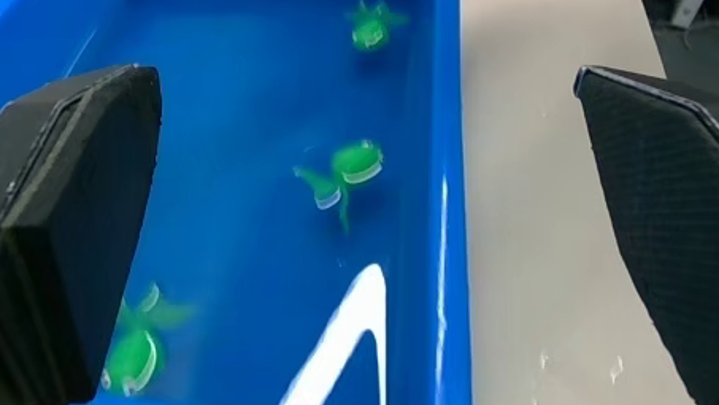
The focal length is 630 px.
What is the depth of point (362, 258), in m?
0.242
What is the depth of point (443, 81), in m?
0.229
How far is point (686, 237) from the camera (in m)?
0.072
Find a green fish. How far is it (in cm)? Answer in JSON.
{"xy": [356, 162], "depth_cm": 25.7}
